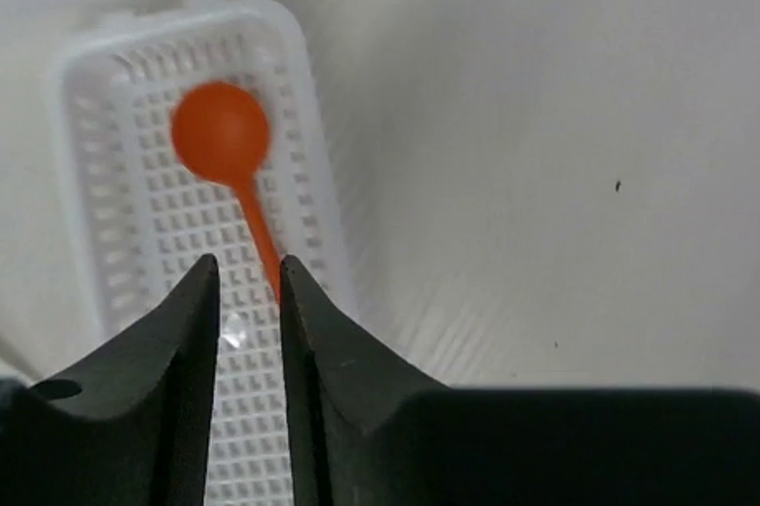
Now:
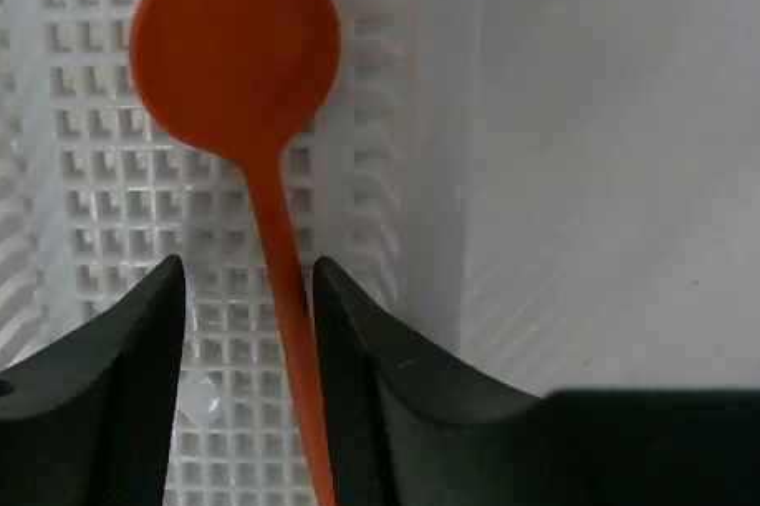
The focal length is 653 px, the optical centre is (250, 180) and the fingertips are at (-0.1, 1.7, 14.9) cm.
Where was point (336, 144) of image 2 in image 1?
[285, 173]
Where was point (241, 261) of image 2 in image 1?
[245, 241]
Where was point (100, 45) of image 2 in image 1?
[164, 142]
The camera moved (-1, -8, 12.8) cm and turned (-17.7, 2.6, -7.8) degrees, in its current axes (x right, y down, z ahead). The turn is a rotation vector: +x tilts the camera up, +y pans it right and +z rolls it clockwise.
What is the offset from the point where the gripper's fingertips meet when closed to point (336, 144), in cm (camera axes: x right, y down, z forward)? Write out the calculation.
Match in image 1: (285, 173)
Lens distortion: small
Corrected for the turn = (285, 173) rotated by (17.7, -2.6, 7.8) degrees = (271, -32)
Disparity in y = -32 − 144 = -176 px
Pixels from centre = -32 − 180 = -212 px
Depth = (focal length × move down − pixels from centre × move ahead) ÷ disparity = (653 × (-8) − (-212) × 12.8) ÷ (-176) = (-5224 − (-2713.6)) ÷ (-176) = -2510.4 ÷ (-176) = 14.3 cm
Right of the camera = (x − centre x) × depth ÷ focal length = (336 − 250) × 14.3 ÷ 653 = 1.9 cm
Down from the camera = (y − centre y) × depth ÷ focal length = (144 − 180) × 14.3 ÷ 653 = -0.8 cm
Offset = (right, down, depth) − fingertips = (1.9, -0.8, 14.3) − (-0.1, 1.7, 14.9) = (2.0, -2.5, -0.6) cm
Between the fingers? no
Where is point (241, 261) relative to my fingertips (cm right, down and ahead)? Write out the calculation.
Match in image 1: (245, 241)
Lens distortion: small
Corrected for the turn = (245, 241) rotated by (17.7, -2.6, 7.8) degrees = (220, 34)
Disparity in y = 34 − 261 = -227 px
Pixels from centre = 34 − 180 = -146 px
Depth = (focal length × move down − pixels from centre × move ahead) ÷ disparity = (653 × (-8) − (-146) × 12.8) ÷ (-227) = (-5224 − (-1868.8)) ÷ (-227) = -3355.2 ÷ (-227) = 14.8 cm
Right of the camera = (x − centre x) × depth ÷ focal length = (241 − 250) × 14.8 ÷ 653 = -0.2 cm
Down from the camera = (y − centre y) × depth ÷ focal length = (261 − 180) × 14.8 ÷ 653 = 1.8 cm
Offset = (right, down, depth) − fingertips = (-0.2, 1.8, 14.8) − (-0.1, 1.7, 14.9) = (-0.1, 0.1, -0.1) cm
Between the fingers? yes
